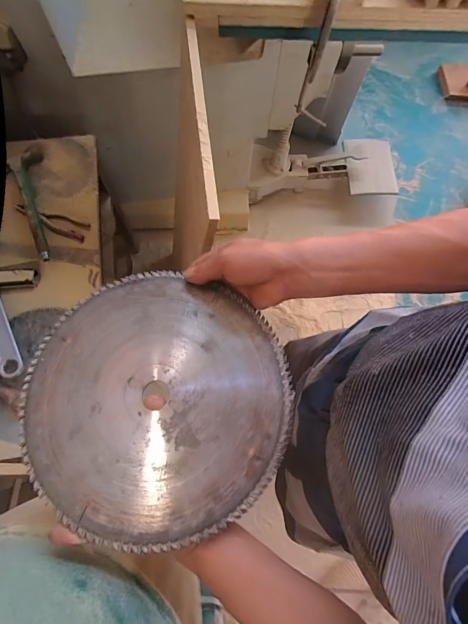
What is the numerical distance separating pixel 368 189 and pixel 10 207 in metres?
1.317

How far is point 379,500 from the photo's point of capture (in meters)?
0.260

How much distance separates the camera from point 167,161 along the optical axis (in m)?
1.170

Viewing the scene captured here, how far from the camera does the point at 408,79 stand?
1.790 metres

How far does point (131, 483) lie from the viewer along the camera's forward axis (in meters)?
0.337

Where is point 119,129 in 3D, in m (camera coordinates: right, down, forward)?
(-0.361, -0.574, 1.035)

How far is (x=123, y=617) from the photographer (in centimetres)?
30.9

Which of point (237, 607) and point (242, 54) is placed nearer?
point (237, 607)

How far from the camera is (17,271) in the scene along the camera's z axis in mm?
756

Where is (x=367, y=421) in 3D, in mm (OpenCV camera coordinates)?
(117, 96, 287)

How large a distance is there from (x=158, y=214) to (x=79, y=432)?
1.163 metres

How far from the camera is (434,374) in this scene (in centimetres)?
26.1

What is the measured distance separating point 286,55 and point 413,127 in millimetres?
1136

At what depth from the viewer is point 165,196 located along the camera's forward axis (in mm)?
1316

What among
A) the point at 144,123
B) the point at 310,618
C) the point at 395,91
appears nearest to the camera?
the point at 310,618

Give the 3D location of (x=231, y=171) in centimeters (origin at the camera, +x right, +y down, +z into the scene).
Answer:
(-1.1, -55.2, 128.9)

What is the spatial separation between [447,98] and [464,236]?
2052mm

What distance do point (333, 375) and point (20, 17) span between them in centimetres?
99.2

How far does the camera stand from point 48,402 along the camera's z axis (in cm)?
36.0

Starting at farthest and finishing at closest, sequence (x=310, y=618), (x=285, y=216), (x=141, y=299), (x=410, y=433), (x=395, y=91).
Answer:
(x=395, y=91)
(x=285, y=216)
(x=141, y=299)
(x=310, y=618)
(x=410, y=433)

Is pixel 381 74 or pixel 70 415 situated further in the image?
pixel 381 74

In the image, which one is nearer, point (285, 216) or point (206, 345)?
point (206, 345)

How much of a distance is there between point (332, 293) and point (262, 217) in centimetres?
122.5
